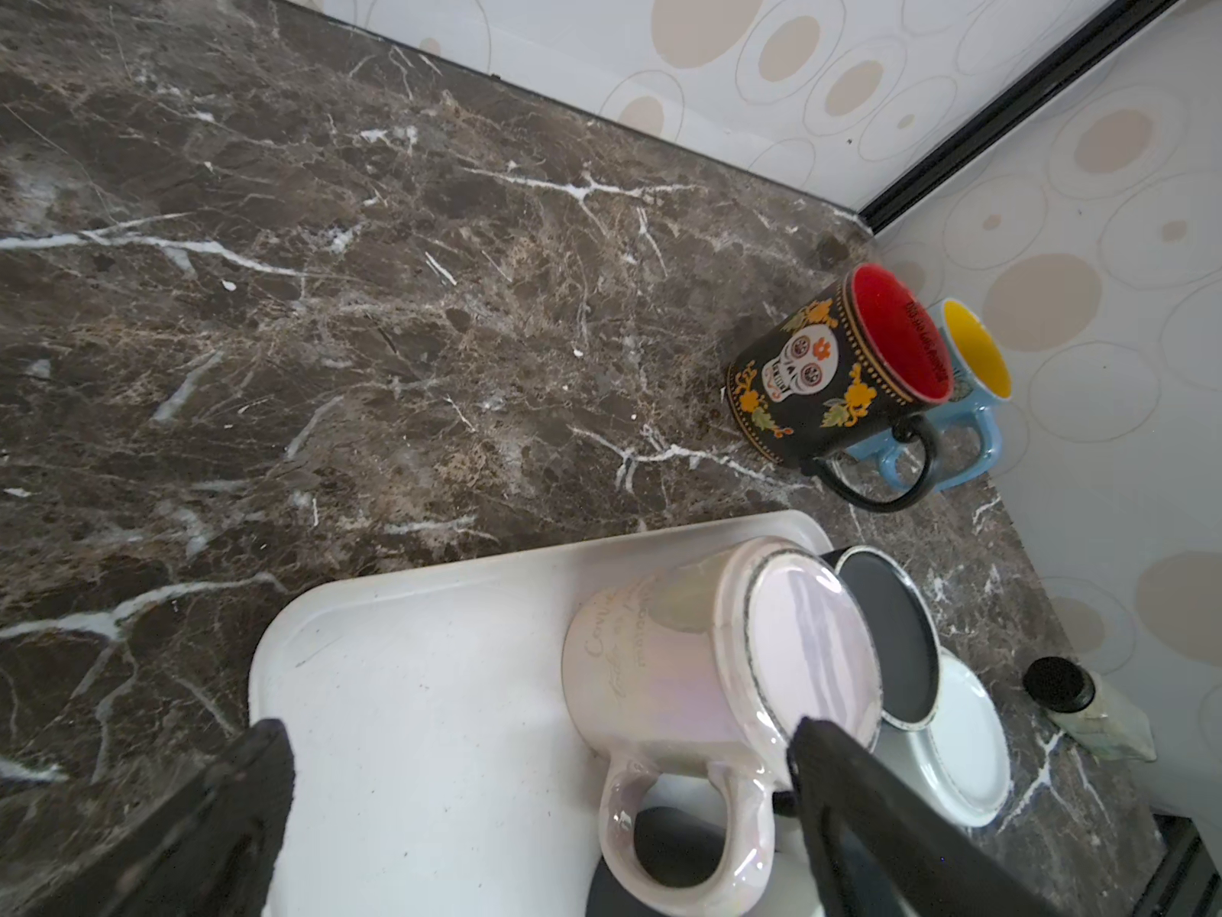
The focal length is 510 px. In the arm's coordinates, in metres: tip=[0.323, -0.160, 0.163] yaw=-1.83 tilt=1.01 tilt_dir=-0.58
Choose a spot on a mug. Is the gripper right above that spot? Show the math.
Mug: pixel (838, 377)
Going straight down, the gripper lands at: (379, 747)
Offset right in the image ≈ 0.255 m
Offset up in the image ≈ 0.200 m
Image right, in the arm's axes = (cos(yaw), sin(yaw)) = (cos(-1.83), sin(-1.83)) = (-0.256, -0.967)
Image up, in the arm's axes = (-sin(yaw), cos(yaw)) = (0.967, -0.256)
Move = offset right × image right + offset up × image up = 0.255 × (-0.256, -0.967) + 0.200 × (0.967, -0.256) = (0.128, -0.298) m
New position = tip + move = (0.323, -0.160) + (0.128, -0.298) = (0.451, -0.458) m
Distance to move = √(0.128² + (-0.298)²) = 0.324 m
Lined up (within 0.02 m)? 0.324 ≥ 0.02, so no
